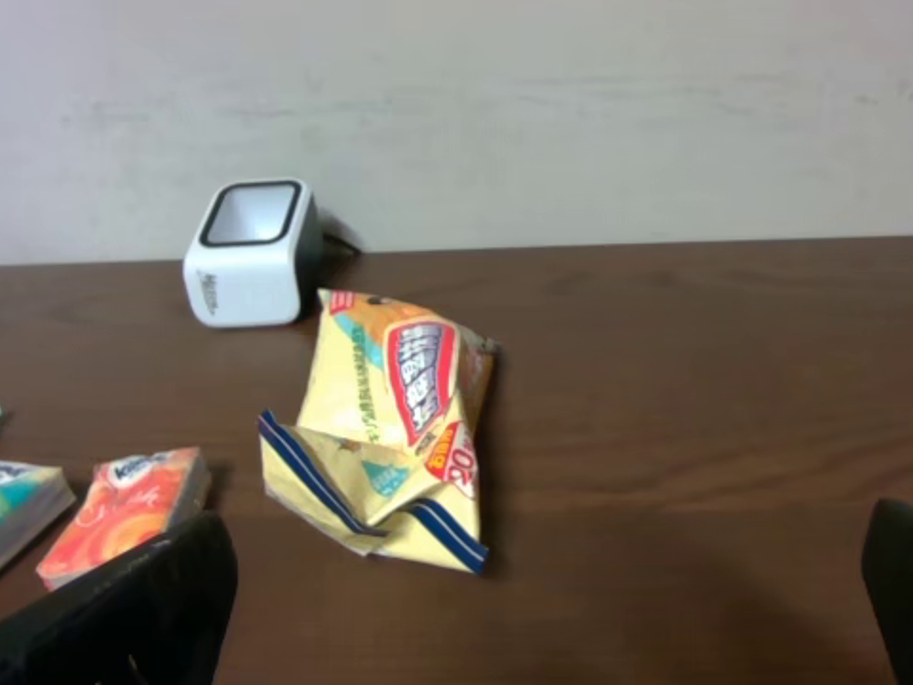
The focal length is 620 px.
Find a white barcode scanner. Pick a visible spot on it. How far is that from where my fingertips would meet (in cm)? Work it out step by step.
Where the fingertips would meet: at (537, 566), depth: about 9.5 cm
White barcode scanner: at (259, 240), depth: about 48.7 cm
Ahead = object depth - fingertip depth = 48.7 - 9.5 = 39.2 cm
Right of the fingertips: about -22.0 cm
Down from the fingertips: about -11.3 cm
Straight-line distance = sqrt(ahead^2 + right^2 + down^2) = sqrt(39.2^2 + (-22.0)^2 + (-11.3)^2) = 46.4 cm
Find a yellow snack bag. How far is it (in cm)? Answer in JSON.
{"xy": [368, 469], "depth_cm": 28.3}
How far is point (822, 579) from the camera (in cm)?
27.6
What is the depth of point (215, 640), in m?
0.09
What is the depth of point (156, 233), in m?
0.62
